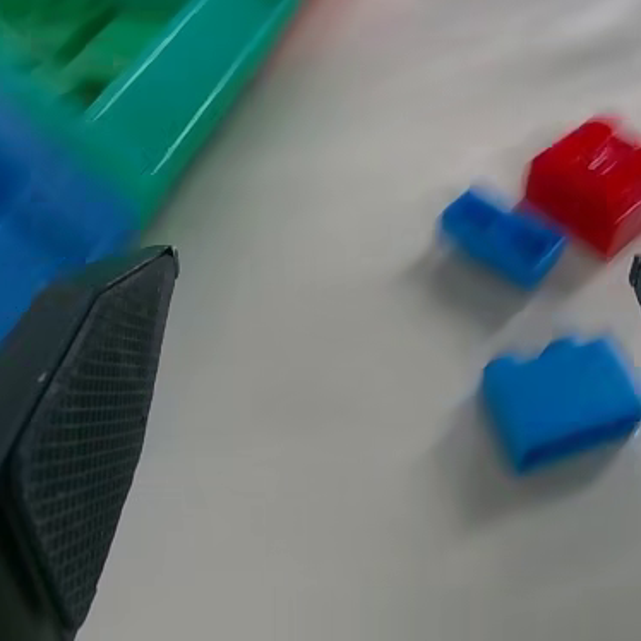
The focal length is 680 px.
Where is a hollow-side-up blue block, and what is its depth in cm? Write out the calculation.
Position in the image: (571, 400)
Edges: (492, 423), (628, 372)
Apparent size = sqrt((628 - 492)**2 + (423 - 372)**2) = 145 px
Actual size ~ 3.4 cm
Distance = focal length * actual size / apparent size = 680 * 3.4 / 145 = 15.9 cm
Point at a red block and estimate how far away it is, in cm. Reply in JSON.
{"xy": [605, 185], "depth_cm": 19.4}
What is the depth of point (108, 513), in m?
0.074
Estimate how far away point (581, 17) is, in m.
0.286
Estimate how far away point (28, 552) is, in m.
0.059
